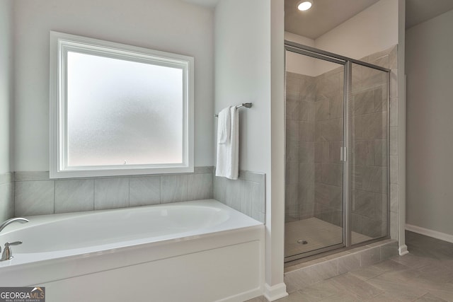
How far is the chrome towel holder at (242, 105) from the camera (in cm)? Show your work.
Endpoints: (214, 114), (252, 104)
Real size ≈ 33.8 cm
Apparent size = √((252 − 214)² + (114 − 104)²) = 39 px
Focal length ≈ 230 px
Depth = focal length × real size ÷ apparent size = 230 × 33.8 ÷ 39 = 199.3 cm
